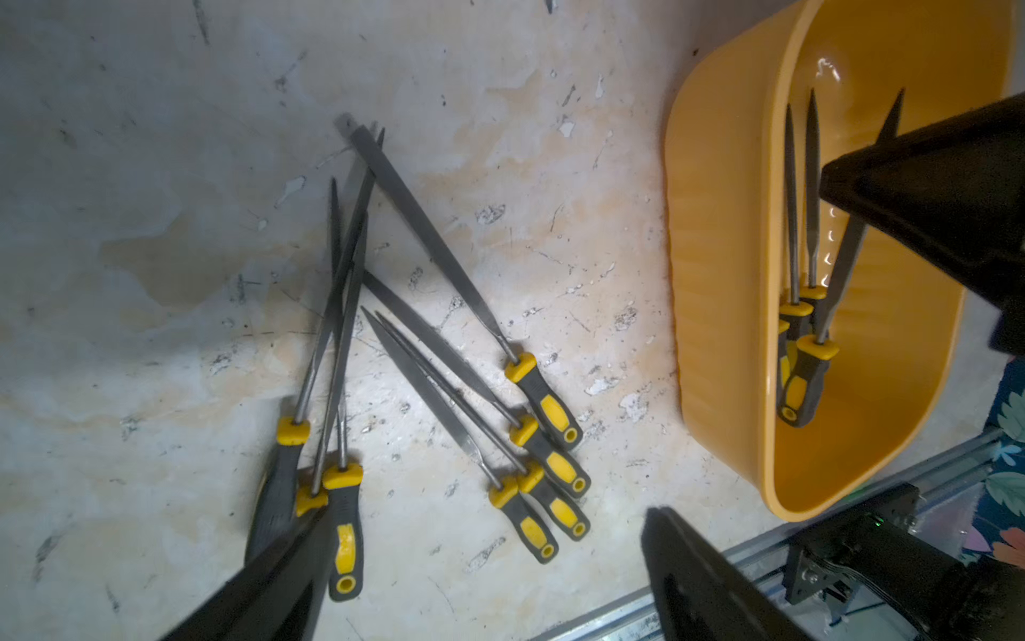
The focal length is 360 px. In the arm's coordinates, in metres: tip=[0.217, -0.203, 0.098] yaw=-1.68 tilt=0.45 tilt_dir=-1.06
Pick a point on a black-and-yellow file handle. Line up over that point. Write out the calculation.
Black-and-yellow file handle: at (535, 535)
Going straight down, the gripper lands at: (432, 396)
Offset right in the picture ≈ 0.054 m
Offset up in the picture ≈ -0.085 m
Picture right, in the arm's axes = (cos(yaw), sin(yaw)) = (cos(-1.68), sin(-1.68)) = (-0.109, -0.994)
Picture up, in the arm's axes = (-sin(yaw), cos(yaw)) = (0.994, -0.109)
Move = offset right × picture right + offset up × picture up = 0.054 × (-0.109, -0.994) + (-0.085) × (0.994, -0.109) = (-0.090, -0.044) m
Target = tip + move = (0.217, -0.203) + (-0.090, -0.044) = (0.127, -0.247) m
Distance to move = √((-0.090)² + (-0.044)²) = 0.100 m
Lined up before the move (within 0.02 m)? 0.100 ≥ 0.02, so no
